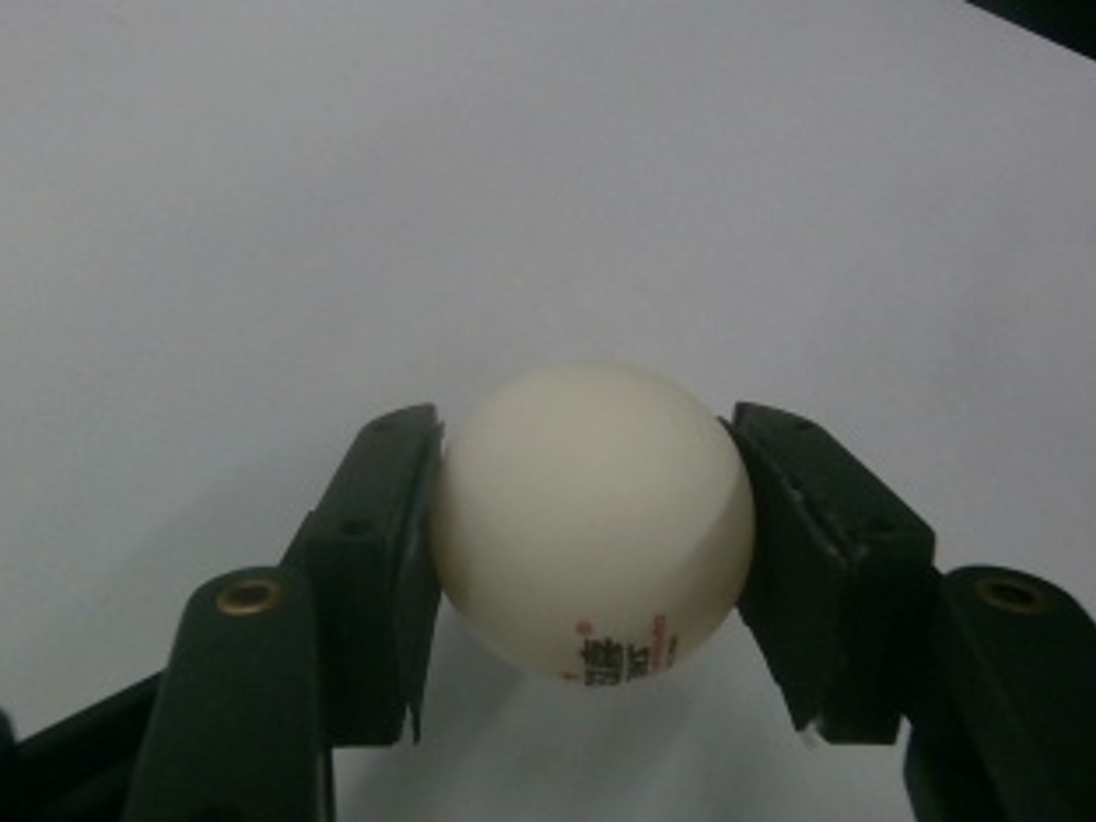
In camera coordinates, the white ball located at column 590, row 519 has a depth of 0.068 meters.
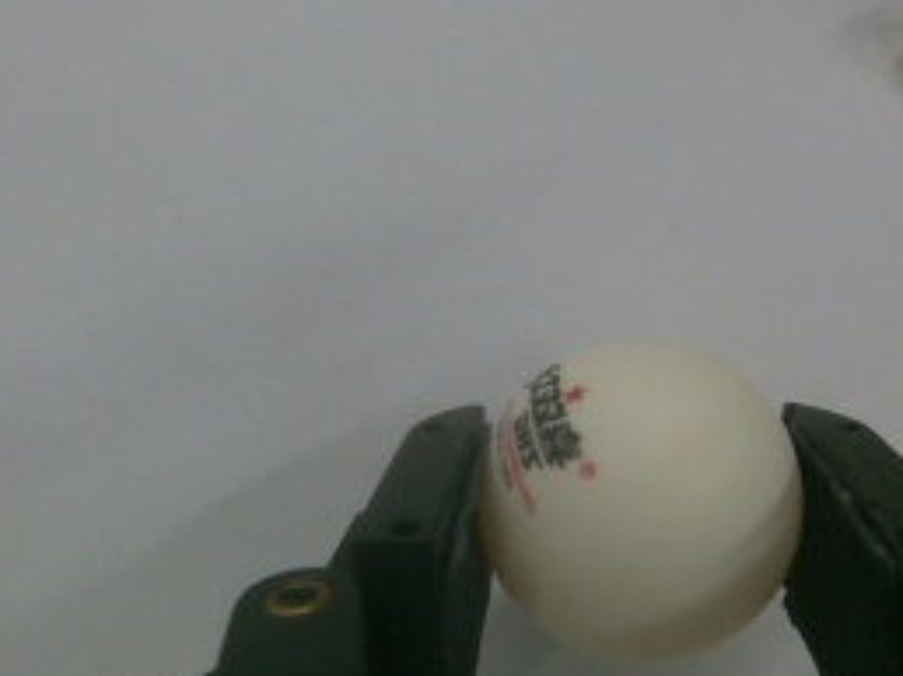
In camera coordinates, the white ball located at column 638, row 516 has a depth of 0.075 meters.
